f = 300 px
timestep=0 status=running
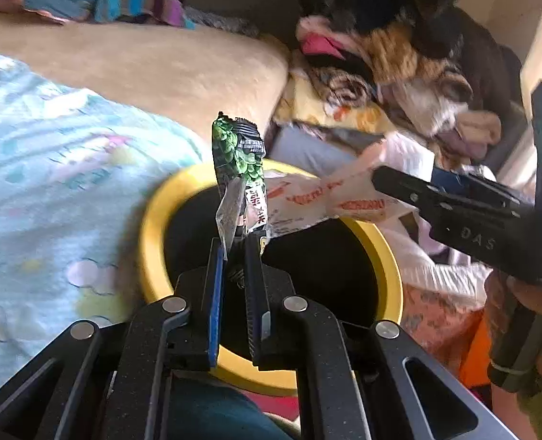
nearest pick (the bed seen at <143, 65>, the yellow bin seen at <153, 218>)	The yellow bin
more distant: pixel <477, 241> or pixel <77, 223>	Pixel <77, 223>
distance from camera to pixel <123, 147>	0.301 m
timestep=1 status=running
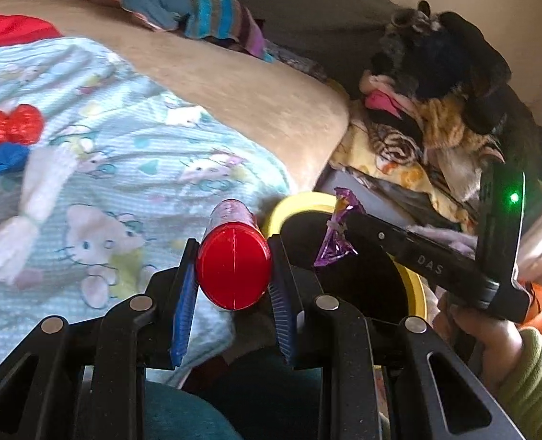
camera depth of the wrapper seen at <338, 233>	0.278 m
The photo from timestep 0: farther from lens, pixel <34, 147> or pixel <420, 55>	Pixel <420, 55>
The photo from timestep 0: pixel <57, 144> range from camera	0.265 m
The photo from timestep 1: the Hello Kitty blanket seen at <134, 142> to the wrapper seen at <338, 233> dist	0.284 m
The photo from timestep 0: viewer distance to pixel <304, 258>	0.355 m
